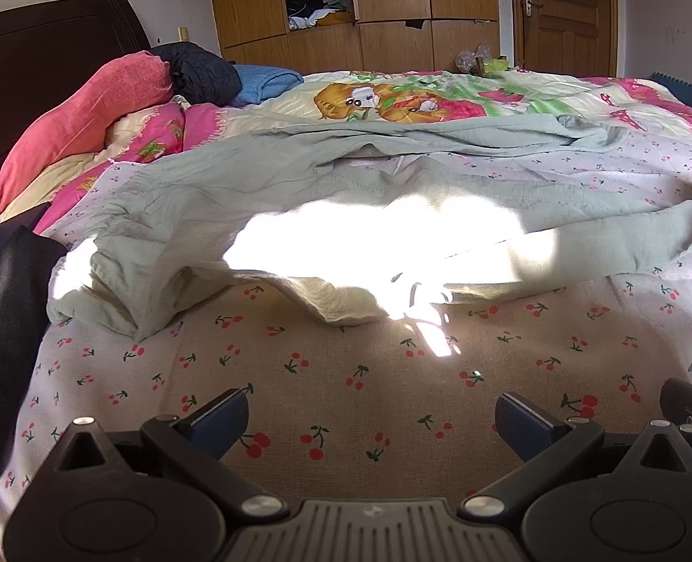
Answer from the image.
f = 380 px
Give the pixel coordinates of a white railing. White railing not visible
Give me the depth of the bed @ (369, 390). I need it in cm. 17.3 cm
